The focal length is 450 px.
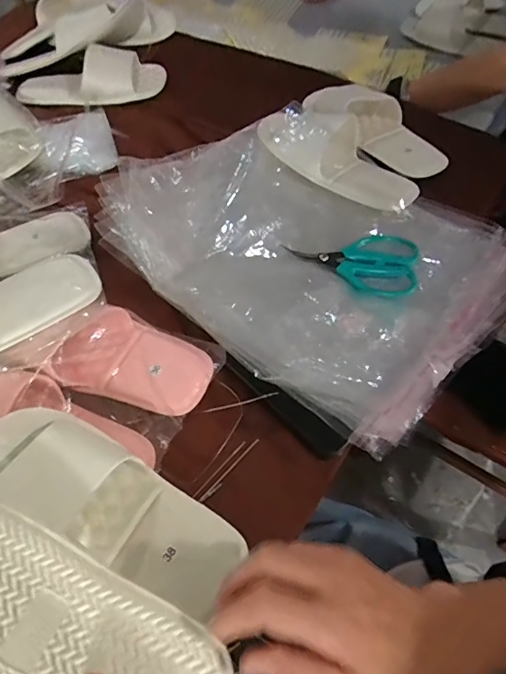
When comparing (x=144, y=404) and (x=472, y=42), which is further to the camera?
(x=472, y=42)

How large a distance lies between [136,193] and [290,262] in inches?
7.15

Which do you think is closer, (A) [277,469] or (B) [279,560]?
(B) [279,560]

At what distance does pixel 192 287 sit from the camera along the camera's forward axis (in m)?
0.475

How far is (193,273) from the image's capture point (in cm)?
48.6

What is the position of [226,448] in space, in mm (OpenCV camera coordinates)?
(-24, 100, 408)

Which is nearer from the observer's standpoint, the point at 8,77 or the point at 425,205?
the point at 425,205

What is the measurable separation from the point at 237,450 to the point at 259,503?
0.051 metres

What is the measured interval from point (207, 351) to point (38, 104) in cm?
55.8

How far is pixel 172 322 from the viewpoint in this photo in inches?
18.95

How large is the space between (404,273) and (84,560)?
39.9cm

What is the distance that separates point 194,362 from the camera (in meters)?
0.451

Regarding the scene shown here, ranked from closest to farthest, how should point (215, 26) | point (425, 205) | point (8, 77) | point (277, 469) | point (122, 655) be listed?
point (122, 655), point (277, 469), point (425, 205), point (8, 77), point (215, 26)

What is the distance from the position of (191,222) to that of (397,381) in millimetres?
288

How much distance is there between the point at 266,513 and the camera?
372 millimetres

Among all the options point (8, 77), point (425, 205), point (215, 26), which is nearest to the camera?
point (425, 205)

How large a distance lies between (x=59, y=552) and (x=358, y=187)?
492 mm

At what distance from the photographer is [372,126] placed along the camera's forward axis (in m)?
0.657

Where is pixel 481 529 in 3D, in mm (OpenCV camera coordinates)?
(551, 465, 1094)

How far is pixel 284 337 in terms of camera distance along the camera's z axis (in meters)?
0.428

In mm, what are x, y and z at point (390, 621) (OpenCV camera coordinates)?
(75, 155, 248)

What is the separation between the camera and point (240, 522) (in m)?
0.365

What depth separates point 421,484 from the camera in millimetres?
1155
